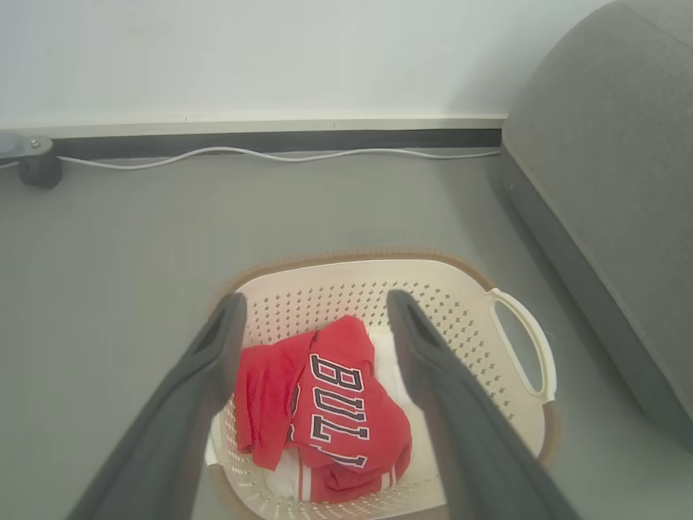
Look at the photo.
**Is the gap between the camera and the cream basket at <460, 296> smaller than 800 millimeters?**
yes

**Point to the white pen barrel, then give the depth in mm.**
not in the image

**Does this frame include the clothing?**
yes

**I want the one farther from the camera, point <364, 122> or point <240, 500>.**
point <364, 122>

